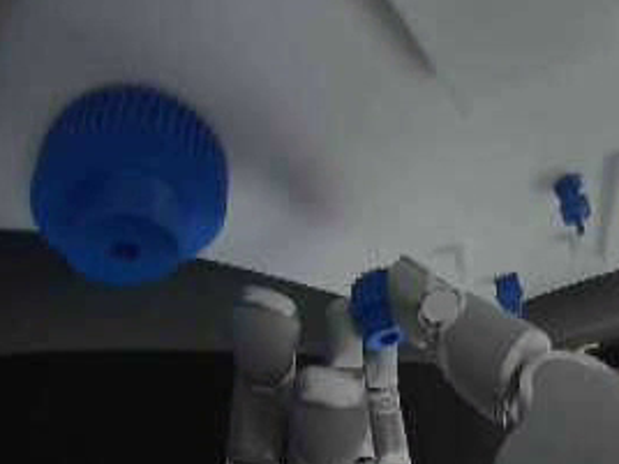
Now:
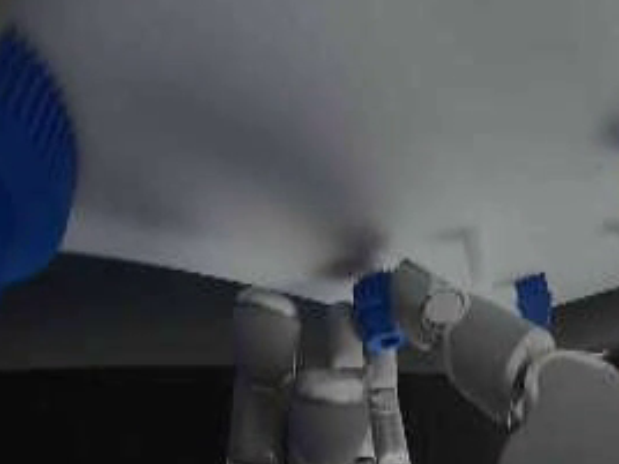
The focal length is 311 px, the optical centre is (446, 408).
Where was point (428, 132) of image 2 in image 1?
[430, 194]
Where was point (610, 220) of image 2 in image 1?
[556, 232]
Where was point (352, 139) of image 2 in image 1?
[387, 199]
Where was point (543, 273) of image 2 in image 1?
[515, 273]
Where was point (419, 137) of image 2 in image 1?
[425, 196]
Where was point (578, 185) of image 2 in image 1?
[528, 213]
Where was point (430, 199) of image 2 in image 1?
[431, 229]
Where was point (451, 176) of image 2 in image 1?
[444, 215]
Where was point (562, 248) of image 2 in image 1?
[525, 253]
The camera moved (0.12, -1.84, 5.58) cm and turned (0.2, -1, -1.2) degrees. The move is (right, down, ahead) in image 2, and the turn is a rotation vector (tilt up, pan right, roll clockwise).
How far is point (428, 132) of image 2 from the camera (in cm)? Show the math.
Same point in image 1: (430, 194)
Lens distortion: too large to triangulate
Estimated depth ~ 6.5 cm
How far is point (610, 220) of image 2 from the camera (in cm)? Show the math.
Same point in image 1: (556, 232)
Lens distortion: too large to triangulate
Estimated depth ~ 11.8 cm
